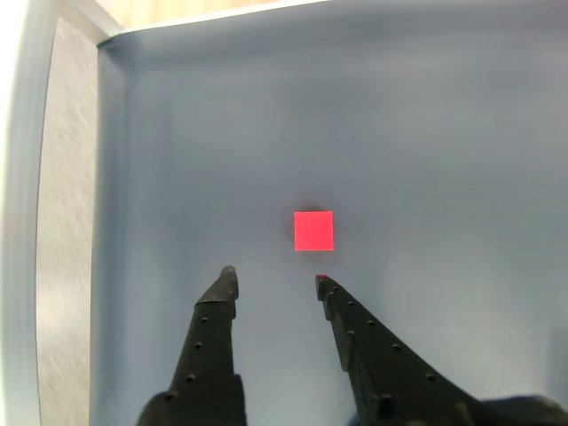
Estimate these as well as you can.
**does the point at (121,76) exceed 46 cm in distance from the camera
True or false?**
false

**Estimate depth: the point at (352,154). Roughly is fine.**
18 cm

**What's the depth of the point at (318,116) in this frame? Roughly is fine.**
18 cm

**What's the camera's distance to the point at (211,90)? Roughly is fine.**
19 cm

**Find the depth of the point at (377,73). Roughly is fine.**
17 cm

